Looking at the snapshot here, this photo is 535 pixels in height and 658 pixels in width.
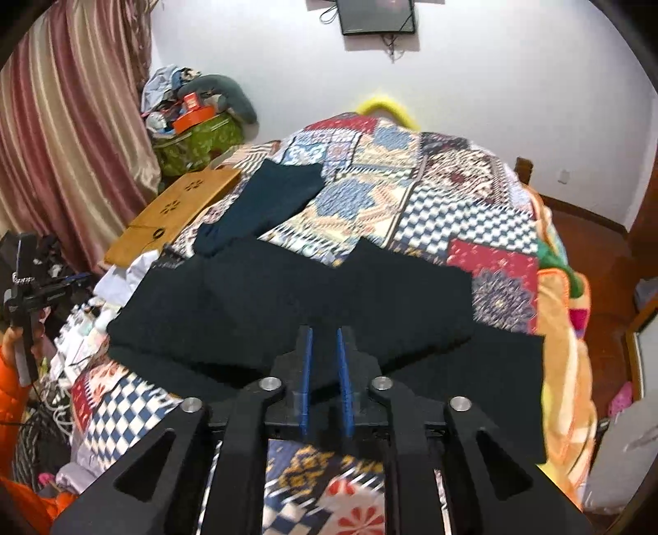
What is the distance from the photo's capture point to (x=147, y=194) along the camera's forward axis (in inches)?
55.02

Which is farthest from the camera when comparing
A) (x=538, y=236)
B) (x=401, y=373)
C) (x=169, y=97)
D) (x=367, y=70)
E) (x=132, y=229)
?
(x=169, y=97)

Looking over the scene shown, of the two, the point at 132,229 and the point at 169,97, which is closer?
the point at 132,229

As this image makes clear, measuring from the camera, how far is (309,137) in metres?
0.708

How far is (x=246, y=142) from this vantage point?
168.8 cm

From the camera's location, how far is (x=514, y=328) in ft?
0.854

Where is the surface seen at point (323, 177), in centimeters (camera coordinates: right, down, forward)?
(0.5, -23.0, 58.5)

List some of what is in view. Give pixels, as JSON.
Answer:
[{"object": "orange sleeve", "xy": [10, 405]}]

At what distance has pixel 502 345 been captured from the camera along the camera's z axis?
24.2cm

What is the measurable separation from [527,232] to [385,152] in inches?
16.73

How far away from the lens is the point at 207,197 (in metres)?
0.729

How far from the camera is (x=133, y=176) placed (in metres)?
1.324

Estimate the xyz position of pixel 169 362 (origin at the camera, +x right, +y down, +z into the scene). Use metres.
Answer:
(-0.152, 0.089, 0.211)

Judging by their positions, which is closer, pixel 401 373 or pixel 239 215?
pixel 401 373

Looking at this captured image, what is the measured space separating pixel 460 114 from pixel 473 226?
1.208 meters

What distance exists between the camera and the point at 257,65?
1.197 metres

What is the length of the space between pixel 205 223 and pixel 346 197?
1.090ft

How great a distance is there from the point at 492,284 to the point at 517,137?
1410 millimetres
